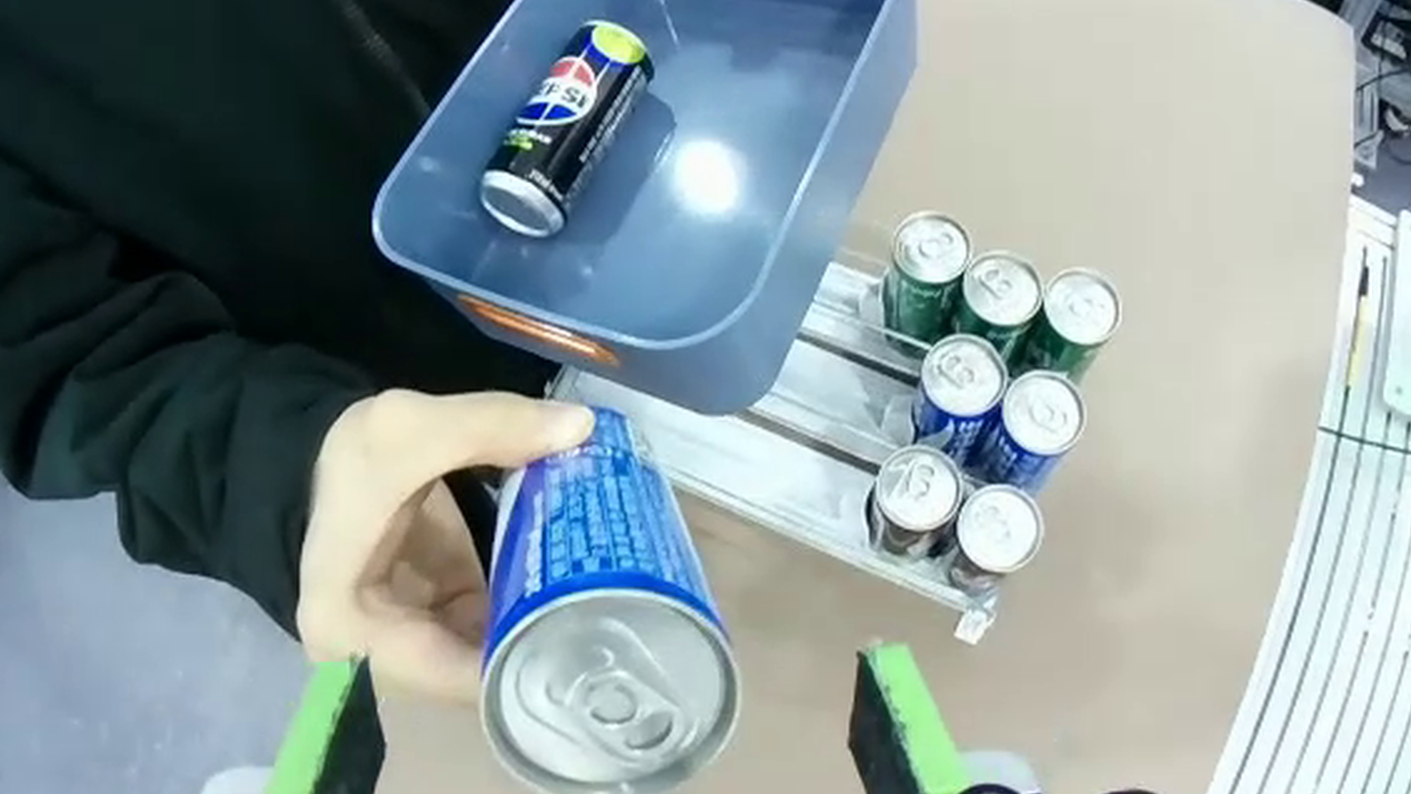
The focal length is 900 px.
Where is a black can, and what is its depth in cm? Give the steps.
Location: (545, 158)
Endpoints: (525, 102), (604, 150)
Size in pixels = sqrt((604 - 525)^2 + (150 - 102)^2) = 92 px
Physical size: about 4.9 cm
Depth = focal length * physical size / size in pixels = 900 * 4.9 / 92 = 47.9 cm
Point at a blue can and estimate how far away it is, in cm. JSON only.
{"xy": [960, 375], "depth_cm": 51.6}
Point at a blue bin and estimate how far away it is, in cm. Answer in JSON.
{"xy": [673, 288], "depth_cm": 45.9}
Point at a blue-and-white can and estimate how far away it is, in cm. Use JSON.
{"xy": [610, 692], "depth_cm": 17.9}
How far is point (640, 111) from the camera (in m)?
0.50
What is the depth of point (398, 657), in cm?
24.9
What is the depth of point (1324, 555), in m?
0.65
